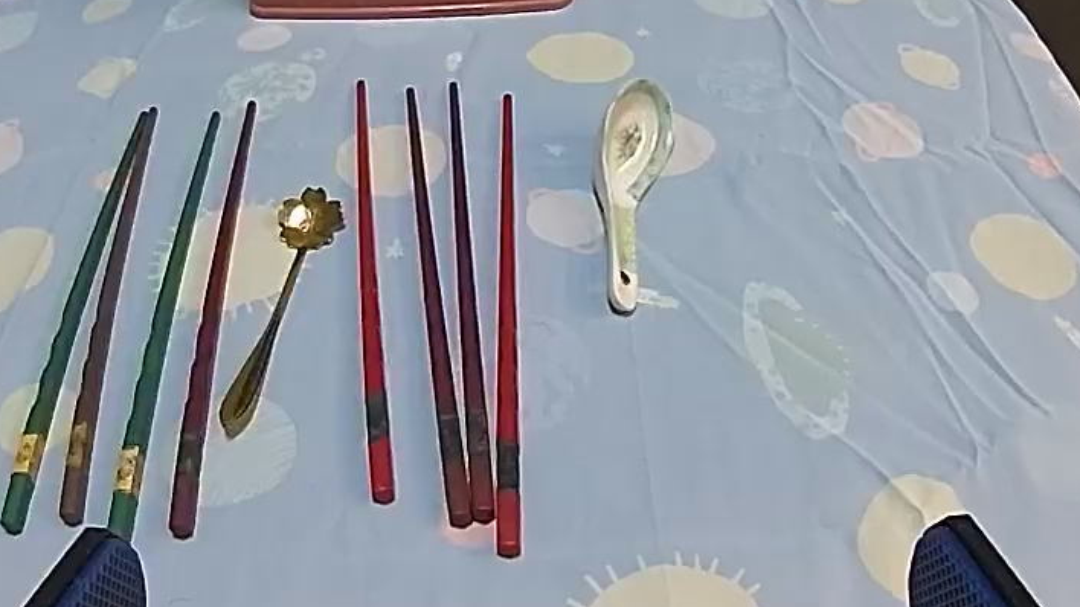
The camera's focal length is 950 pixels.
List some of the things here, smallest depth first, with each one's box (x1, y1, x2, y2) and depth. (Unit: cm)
- gold spoon: [218, 188, 343, 438], 38.0 cm
- white ceramic spoon: [595, 79, 674, 316], 40.7 cm

